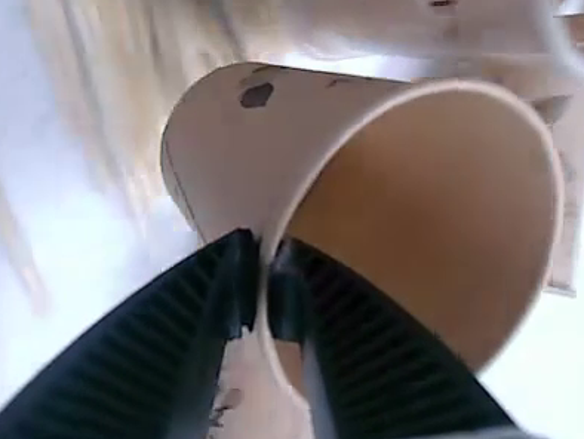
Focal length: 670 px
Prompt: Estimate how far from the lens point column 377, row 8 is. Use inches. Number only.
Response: 7.9

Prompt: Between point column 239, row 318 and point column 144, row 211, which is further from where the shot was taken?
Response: point column 144, row 211

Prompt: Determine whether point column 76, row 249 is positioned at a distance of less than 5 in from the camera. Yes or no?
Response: no

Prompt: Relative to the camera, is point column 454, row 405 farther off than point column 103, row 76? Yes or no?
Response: no

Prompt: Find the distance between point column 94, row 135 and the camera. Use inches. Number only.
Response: 9.8

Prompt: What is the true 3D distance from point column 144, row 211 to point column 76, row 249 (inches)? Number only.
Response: 1.2

